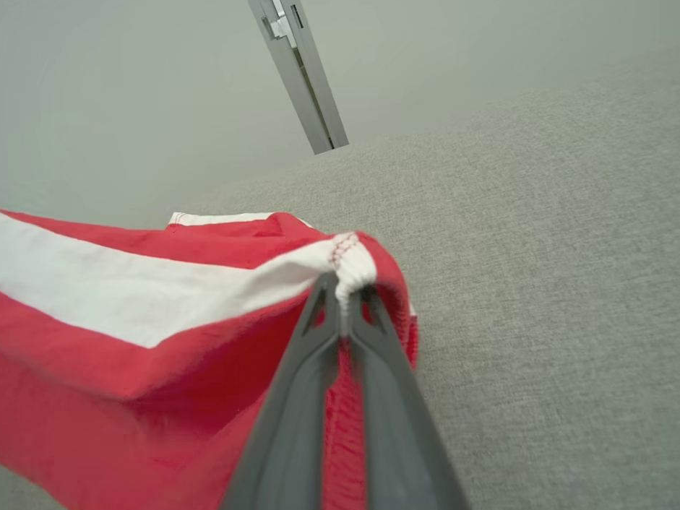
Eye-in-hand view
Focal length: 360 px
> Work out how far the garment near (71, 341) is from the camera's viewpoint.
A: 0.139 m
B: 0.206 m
A
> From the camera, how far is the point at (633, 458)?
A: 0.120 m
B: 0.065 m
A
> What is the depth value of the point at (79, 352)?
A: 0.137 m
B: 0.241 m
A
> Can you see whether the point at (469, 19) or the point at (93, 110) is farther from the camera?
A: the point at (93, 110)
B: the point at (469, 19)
A
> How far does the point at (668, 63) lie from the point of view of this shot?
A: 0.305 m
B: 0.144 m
A
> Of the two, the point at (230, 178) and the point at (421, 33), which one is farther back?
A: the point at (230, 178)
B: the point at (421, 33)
A
